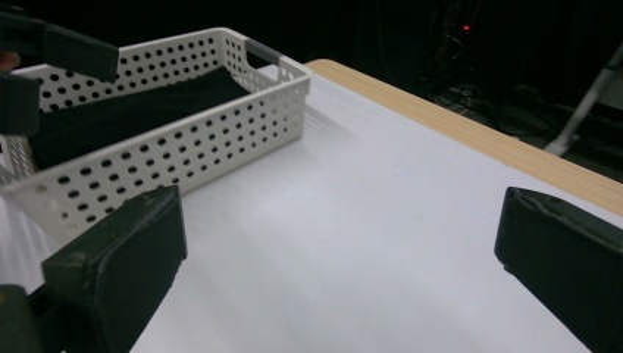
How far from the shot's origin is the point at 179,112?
0.411m

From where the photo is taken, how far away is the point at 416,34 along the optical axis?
145.1 centimetres

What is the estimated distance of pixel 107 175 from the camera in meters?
0.255

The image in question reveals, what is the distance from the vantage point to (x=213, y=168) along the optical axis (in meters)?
0.326

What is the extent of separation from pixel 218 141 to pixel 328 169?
12.2cm

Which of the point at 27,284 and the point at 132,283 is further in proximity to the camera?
the point at 27,284

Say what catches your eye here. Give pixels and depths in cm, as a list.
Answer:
- basket (184, 147): 29.3 cm

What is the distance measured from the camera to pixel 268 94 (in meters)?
0.315

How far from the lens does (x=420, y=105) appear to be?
50.4 cm

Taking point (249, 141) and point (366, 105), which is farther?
point (366, 105)

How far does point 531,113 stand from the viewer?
168.2 centimetres

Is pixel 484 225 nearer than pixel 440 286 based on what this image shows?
No

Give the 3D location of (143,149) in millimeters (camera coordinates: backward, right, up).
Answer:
(-268, -141, 23)

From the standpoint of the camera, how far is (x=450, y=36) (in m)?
1.708

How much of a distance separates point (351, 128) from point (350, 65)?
132.4 centimetres

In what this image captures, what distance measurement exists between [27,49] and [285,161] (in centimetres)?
23.3

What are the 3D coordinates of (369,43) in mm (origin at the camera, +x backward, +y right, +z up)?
(-1541, 287, 646)

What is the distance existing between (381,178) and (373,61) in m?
1.398
